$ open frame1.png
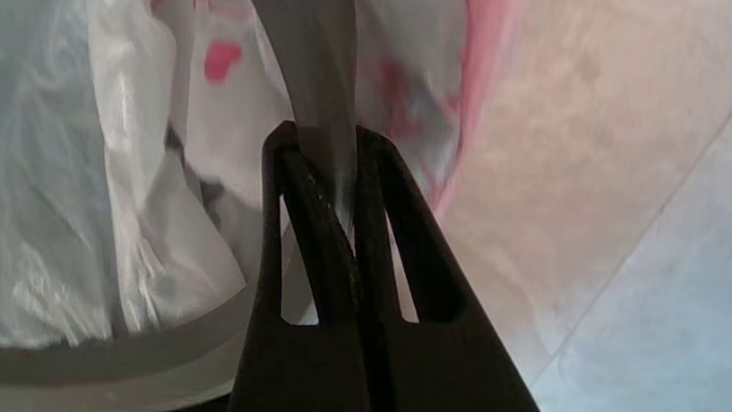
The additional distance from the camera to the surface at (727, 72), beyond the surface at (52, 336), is 0.232m.
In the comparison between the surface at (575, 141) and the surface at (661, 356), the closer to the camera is the surface at (575, 141).
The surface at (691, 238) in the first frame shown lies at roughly 0.563m from the camera.
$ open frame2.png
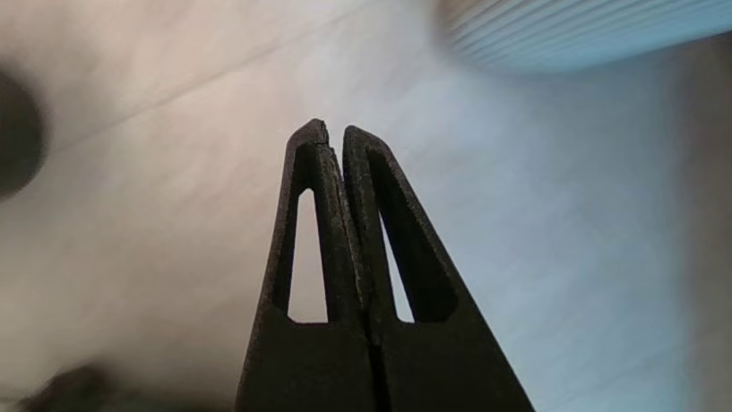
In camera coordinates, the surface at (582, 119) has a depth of 0.805m.
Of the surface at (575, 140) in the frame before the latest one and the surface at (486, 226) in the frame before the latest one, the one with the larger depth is the surface at (486, 226) in the frame before the latest one.
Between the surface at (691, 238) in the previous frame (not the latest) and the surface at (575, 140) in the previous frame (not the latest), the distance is 0.174m.
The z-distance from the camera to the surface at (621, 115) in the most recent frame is 0.810m.
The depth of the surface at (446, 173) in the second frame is 0.793m.
